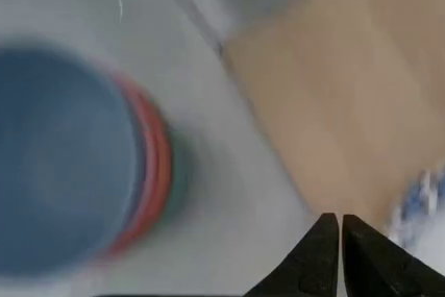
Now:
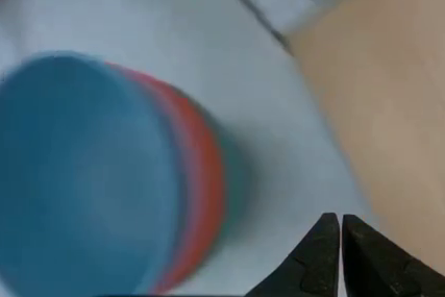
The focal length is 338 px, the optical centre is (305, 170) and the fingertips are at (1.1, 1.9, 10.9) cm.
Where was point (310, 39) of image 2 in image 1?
[242, 50]
